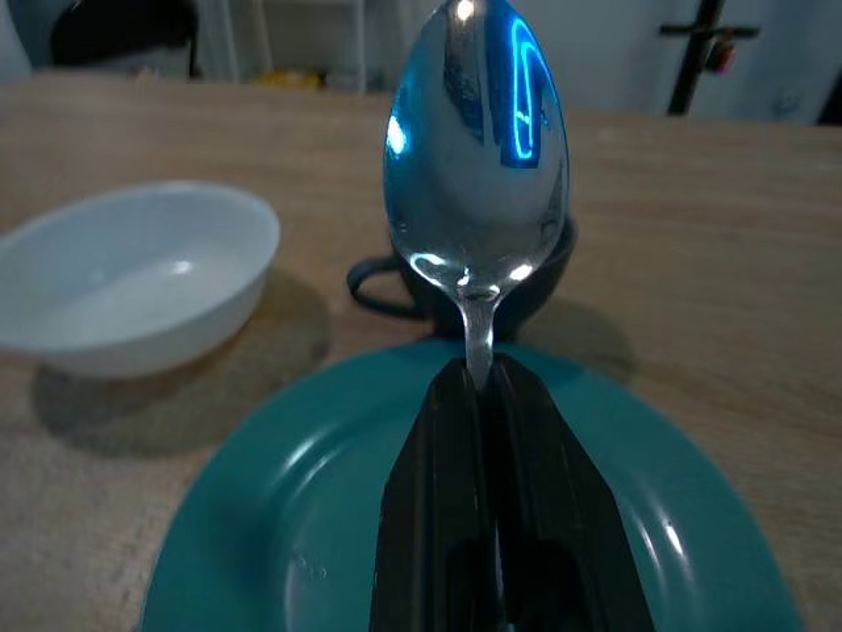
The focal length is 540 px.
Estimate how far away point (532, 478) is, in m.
0.07
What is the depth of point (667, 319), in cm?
30.2
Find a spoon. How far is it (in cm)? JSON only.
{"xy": [475, 152], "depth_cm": 12.0}
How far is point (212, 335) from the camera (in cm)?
26.0
